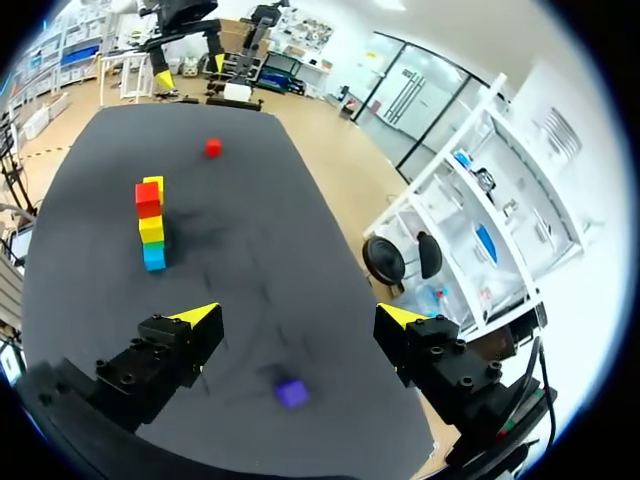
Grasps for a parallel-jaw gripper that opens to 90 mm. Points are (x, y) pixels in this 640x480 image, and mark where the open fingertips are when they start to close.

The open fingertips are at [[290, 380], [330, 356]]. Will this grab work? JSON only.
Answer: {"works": false, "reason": "finger_hits_object"}

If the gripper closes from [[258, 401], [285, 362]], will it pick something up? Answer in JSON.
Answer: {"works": false, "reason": "slips"}

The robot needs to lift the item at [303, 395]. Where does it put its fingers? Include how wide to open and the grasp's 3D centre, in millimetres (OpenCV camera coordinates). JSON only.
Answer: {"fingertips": [[272, 400], [303, 383]], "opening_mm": 52, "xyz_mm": [-24, 216, 227]}

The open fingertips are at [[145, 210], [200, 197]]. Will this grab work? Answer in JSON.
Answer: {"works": false, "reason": "finger_hits_object"}

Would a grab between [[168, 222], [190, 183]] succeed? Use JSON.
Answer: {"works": false, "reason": "slips"}

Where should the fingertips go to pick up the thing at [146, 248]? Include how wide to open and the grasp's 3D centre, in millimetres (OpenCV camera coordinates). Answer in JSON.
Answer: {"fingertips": [[130, 218], [170, 215]], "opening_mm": 54, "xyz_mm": [-186, -20, 202]}

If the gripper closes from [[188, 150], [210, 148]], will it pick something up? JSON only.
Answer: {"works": false, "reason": "finger_hits_object"}

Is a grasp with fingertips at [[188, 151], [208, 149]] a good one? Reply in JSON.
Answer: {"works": false, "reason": "finger_hits_object"}

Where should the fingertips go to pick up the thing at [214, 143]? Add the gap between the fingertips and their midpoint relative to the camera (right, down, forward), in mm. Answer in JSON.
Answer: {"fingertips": [[202, 151], [222, 150]], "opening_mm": 51, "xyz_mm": [-222, -195, 437]}

